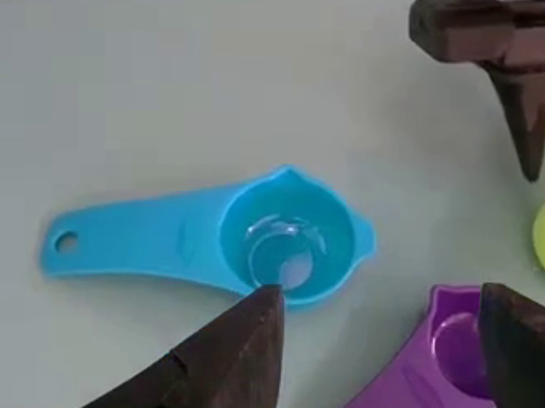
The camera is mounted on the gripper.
(1) Seen in this image, does the gripper lie left or right of the blue cup at (288, 241)?
Solution: Right.
(2) which side of the image does the purple cup at (455, 343) need to move toward to line up with the gripper?
Solution: Left.
(3) Should the gripper go up or down in the frame to retreat from the purple cup at (455, 343)?
Solution: Up.
(4) Relative to the blue cup at (288, 241), is the purple cup at (455, 343) up or down in the image?
Solution: Down.
(5) would the gripper's fingertips end up short of the blue cup at (288, 241) after going 20 centimetres forward? Yes or no?
Solution: No.
